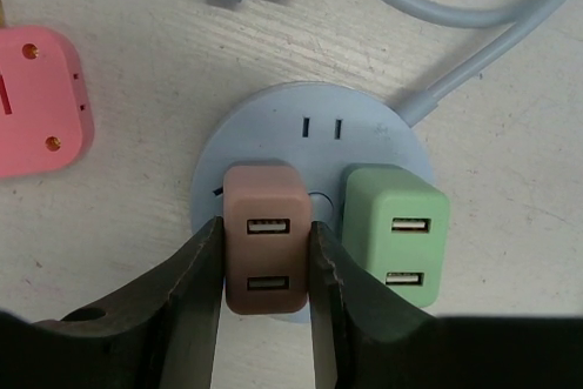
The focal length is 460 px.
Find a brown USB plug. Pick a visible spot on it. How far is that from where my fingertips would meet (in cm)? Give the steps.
Where the fingertips would meet: pixel (267, 233), depth: about 14.9 cm
Brown USB plug: pixel (267, 201), depth: about 13.1 cm
Ahead = object depth - fingertip depth = 13.1 - 14.9 = -1.8 cm
Right of the fingertips: about 0.1 cm
Down from the fingertips: about -1.1 cm
Distance = sqrt(ahead^2 + right^2 + down^2) = sqrt((-1.8)^2 + 0.1^2 + (-1.1)^2) = 2.1 cm
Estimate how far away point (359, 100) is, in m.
0.174
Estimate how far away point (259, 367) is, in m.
0.231
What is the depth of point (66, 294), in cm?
21.2
